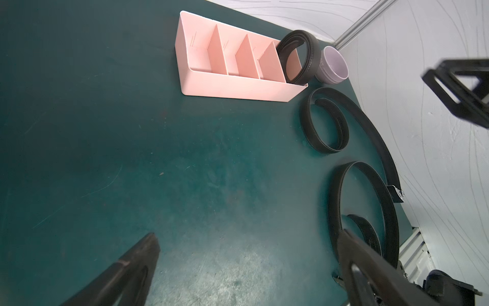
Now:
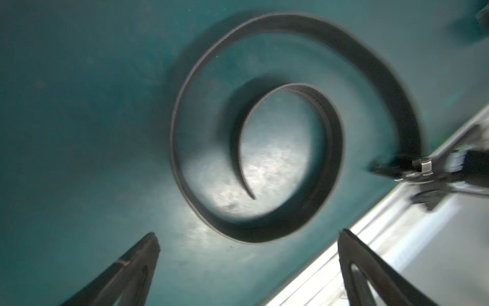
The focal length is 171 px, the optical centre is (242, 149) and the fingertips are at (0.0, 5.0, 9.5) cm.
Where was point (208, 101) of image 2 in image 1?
[238, 203]
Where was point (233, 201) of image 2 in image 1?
[238, 279]
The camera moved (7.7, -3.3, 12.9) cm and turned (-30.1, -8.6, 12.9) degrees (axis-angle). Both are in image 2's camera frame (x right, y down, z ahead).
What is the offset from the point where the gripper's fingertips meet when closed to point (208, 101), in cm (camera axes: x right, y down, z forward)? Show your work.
Match in image 1: (238, 203)
Lens distortion: small
Without the rotation = (238, 203) rotated by (30.1, 8.6, -12.9) degrees = (266, 108)
Parallax in x = 266 - 208 = 58 px
Pixels from centre = 266 - 242 = 24 px
Depth = (focal length * move right - pixels from centre * move ahead) / parallax = (171 * 7.7 - 24 * 12.9) / 58 = (1316.7 - 309.6) / 58 = 1007.1 / 58 = 17.4 cm
Right of the camera: about -3.5 cm
Down from the camera: about -4.6 cm
Offset = (right, down, depth) - fingertips = (-3.5, -4.6, 17.4) - (0.0, 5.0, 9.5) = (-3.5, -9.6, 7.9) cm
Would the fingertips close on that exact spot? no
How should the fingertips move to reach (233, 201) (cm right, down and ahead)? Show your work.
Match in image 1: (238, 279)
Lens distortion: small
Without the rotation = (238, 279) rotated by (30.1, 8.6, -12.9) degrees = (277, 167)
Parallax in x = 277 - 233 = 44 px
Pixels from centre = 277 - 242 = 35 px
Depth = (focal length * move right - pixels from centre * move ahead) / parallax = (171 * 7.7 - 35 * 12.9) / 44 = (1316.7 - 451.5) / 44 = 865.2 / 44 = 19.7 cm
Right of the camera: about -1.0 cm
Down from the camera: about 5.6 cm
Offset = (right, down, depth) - fingertips = (-1.0, 5.6, 19.7) - (0.0, 5.0, 9.5) = (-1.0, 0.6, 10.2) cm
Would the fingertips close on that exact spot? no
